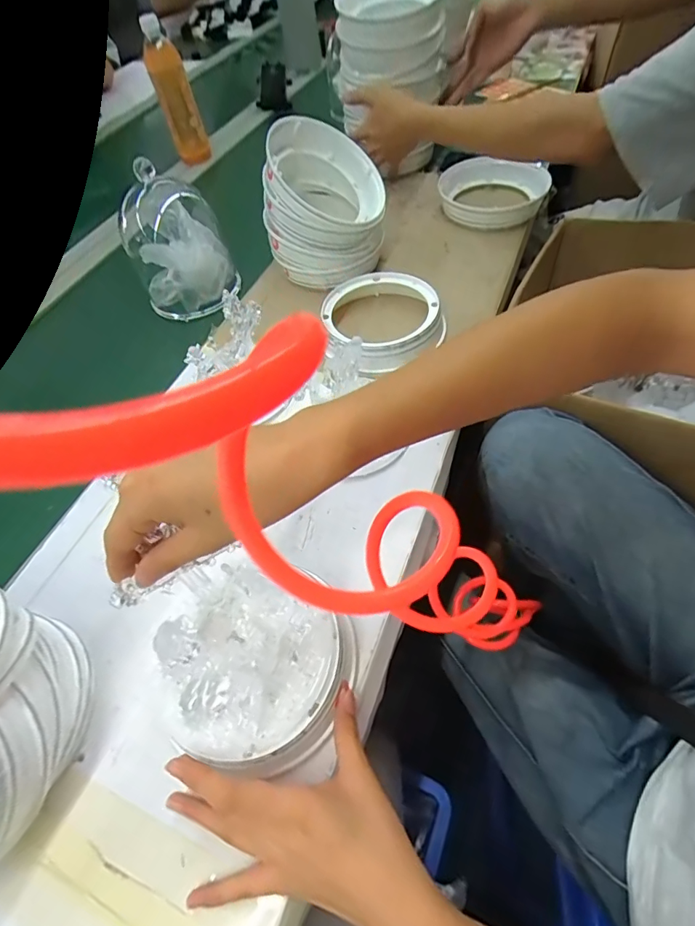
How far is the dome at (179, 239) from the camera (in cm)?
61.9
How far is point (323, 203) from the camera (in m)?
0.54
